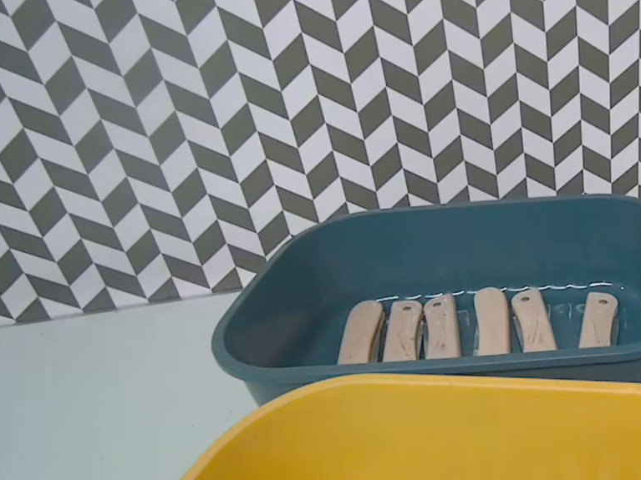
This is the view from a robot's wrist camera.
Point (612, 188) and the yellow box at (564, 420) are 0.32 metres apart.
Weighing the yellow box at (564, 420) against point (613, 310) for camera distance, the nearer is the yellow box at (564, 420).
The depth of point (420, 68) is 0.44 metres.
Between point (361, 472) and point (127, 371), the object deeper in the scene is point (127, 371).
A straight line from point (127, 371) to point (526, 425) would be 0.28 metres long.
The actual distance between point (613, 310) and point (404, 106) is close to 0.23 metres.
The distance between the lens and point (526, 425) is 0.20 metres.
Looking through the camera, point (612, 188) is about 0.45 metres away.
